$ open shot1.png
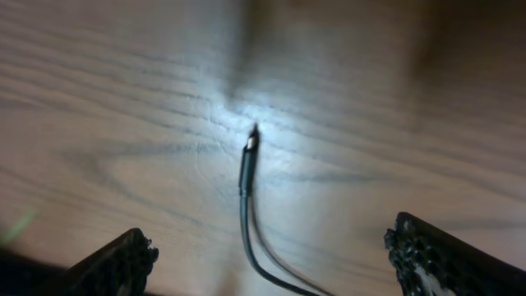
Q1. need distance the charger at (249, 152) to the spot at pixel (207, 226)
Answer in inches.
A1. 3.0

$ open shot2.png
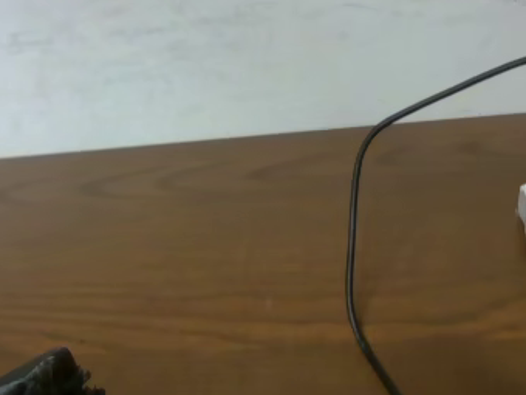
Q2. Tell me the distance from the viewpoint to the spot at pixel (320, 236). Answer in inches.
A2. 16.9

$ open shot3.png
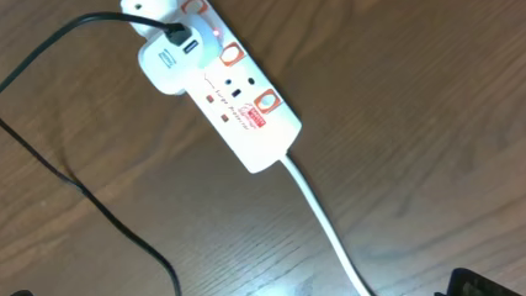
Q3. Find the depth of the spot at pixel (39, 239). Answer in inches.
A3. 16.2

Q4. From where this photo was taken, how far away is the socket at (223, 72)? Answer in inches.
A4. 14.4

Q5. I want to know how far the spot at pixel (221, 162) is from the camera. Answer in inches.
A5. 15.7

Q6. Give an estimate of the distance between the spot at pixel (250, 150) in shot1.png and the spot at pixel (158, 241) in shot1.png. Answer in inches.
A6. 4.8

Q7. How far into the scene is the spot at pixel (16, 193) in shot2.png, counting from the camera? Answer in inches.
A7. 24.4

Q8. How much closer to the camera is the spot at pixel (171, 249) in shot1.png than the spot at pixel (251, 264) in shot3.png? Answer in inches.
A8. 7.5

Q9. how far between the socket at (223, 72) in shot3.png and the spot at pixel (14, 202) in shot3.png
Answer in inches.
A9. 10.6

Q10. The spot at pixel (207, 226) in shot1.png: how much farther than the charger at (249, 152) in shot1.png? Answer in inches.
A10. 1.7

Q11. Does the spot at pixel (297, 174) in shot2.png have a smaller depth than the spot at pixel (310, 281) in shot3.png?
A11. No.

